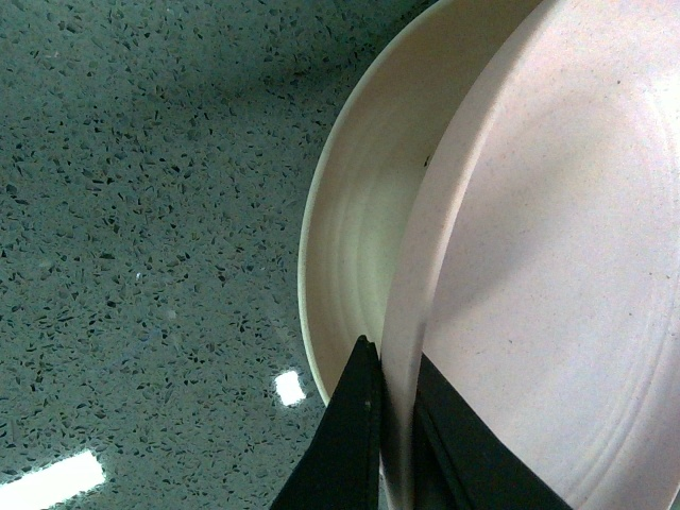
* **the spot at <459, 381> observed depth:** 12.5 centimetres
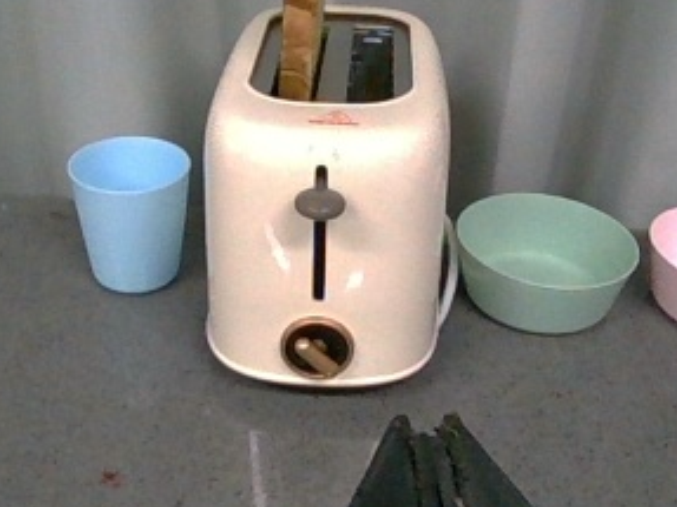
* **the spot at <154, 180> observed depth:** 64.3 centimetres
